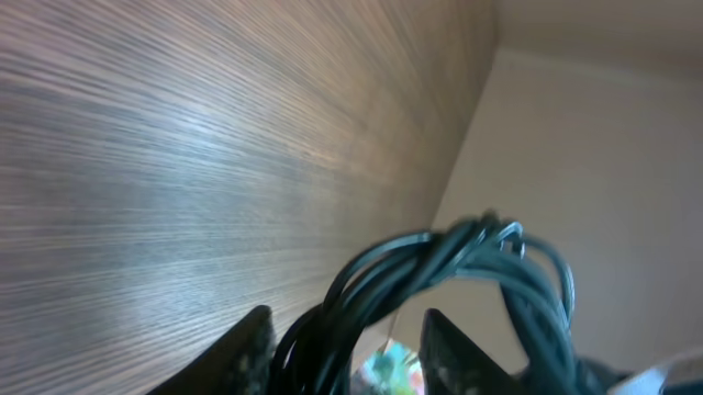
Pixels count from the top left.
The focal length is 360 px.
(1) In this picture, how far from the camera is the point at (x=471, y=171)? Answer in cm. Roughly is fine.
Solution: ~85 cm
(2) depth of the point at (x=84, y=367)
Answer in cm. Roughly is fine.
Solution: ~18 cm
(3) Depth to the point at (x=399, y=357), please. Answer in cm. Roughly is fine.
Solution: ~241 cm
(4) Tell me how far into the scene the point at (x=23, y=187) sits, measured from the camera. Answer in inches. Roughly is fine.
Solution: ~5 in
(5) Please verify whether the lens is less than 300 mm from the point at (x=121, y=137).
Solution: Yes
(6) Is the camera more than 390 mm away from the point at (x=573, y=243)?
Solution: Yes
